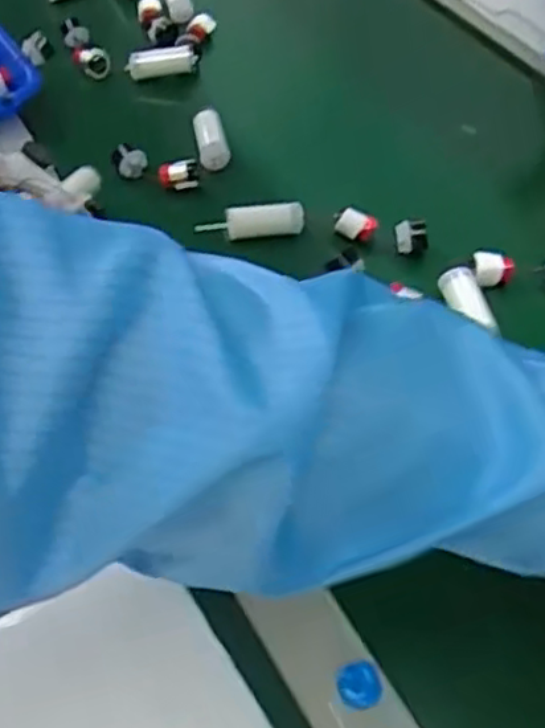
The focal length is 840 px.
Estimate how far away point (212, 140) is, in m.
0.61
